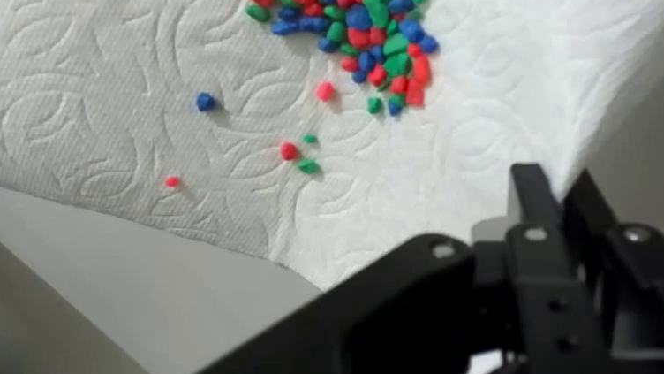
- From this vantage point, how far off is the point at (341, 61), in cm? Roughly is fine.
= 21
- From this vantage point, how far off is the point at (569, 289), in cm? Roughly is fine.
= 10
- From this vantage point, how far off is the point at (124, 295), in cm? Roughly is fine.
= 29
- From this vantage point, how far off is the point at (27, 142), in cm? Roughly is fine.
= 26
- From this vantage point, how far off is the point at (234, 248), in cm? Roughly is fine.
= 27
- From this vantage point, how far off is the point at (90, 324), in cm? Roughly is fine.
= 30
